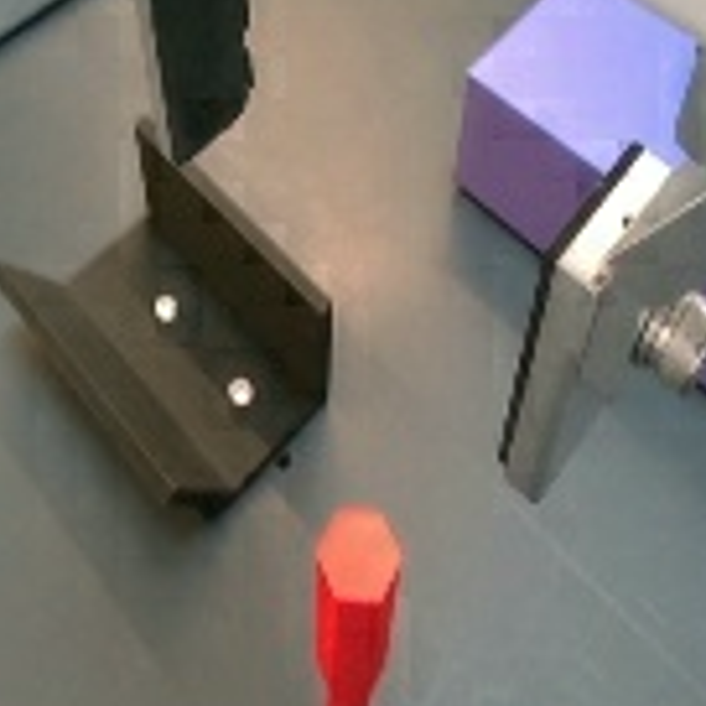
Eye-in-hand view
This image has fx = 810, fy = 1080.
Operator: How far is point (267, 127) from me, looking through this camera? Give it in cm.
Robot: 44
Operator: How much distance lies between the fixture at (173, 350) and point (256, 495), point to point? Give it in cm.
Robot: 7
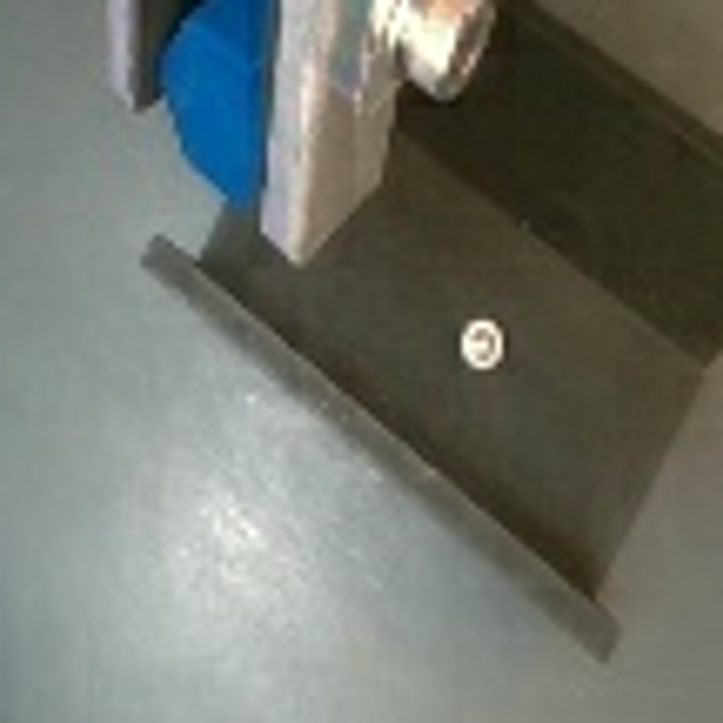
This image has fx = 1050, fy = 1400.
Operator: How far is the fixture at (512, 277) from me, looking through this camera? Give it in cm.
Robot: 28
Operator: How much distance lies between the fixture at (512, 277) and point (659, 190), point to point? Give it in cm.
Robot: 4
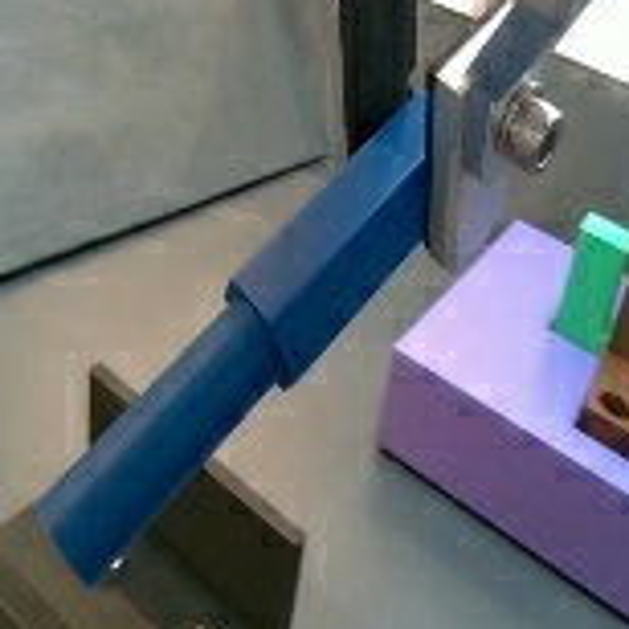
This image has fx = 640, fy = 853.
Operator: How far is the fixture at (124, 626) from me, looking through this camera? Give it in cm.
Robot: 26
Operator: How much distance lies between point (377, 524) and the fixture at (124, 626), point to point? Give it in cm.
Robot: 13
